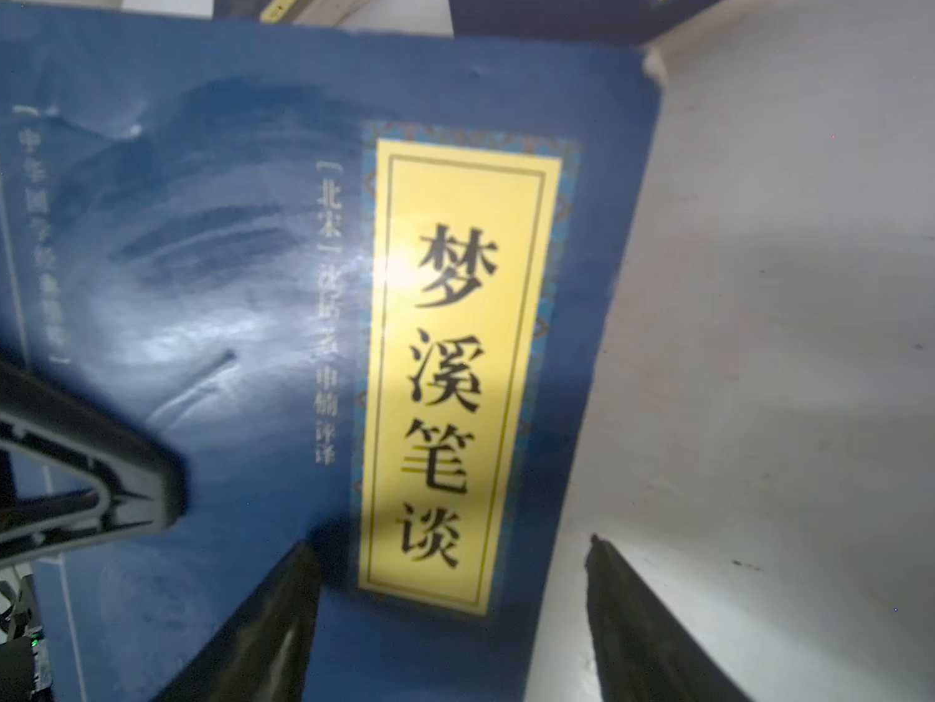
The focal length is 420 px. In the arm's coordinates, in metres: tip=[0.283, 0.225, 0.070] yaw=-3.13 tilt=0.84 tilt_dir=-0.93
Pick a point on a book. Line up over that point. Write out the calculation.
Book: at (300, 232)
Where the gripper would land: (441, 564)
Offset right in the image: about -0.005 m
Offset up in the image: about 0.062 m
Image right, in the arm's axes = (cos(yaw), sin(yaw)) = (cos(-3.13), sin(-3.13)) = (-1.000, -0.012)
Image up, in the arm's axes = (-sin(yaw), cos(yaw)) = (0.012, -1.000)
Move = offset right * image right + offset up * image up = -0.005 * (-1.000, -0.012) + 0.062 * (0.012, -1.000) = (0.006, -0.062) m
New position = tip + move = (0.283, 0.225) + (0.006, -0.062) = (0.289, 0.163) m
Length of the move = sqrt(0.006^2 + (-0.062)^2) = 0.062 m
Lined up before moving (within 0.02 m)? 0.062 >= 0.02, so no
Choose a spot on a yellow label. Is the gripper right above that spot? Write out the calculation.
Yellow label: at (466, 204)
Where the gripper would land: (441, 564)
Offset right in the image: about 0.024 m
Offset up in the image: about 0.065 m
Image right, in the arm's axes = (cos(yaw), sin(yaw)) = (cos(-3.13), sin(-3.13)) = (-1.000, -0.012)
Image up, in the arm's axes = (-sin(yaw), cos(yaw)) = (0.012, -1.000)
Move = offset right * image right + offset up * image up = 0.024 * (-1.000, -0.012) + 0.065 * (0.012, -1.000) = (-0.023, -0.065) m
New position = tip + move = (0.283, 0.225) + (-0.023, -0.065) = (0.260, 0.160) m
Length of the move = sqrt((-0.023)^2 + (-0.065)^2) = 0.069 m
Lined up (within 0.02 m)? 0.069 >= 0.02, so no
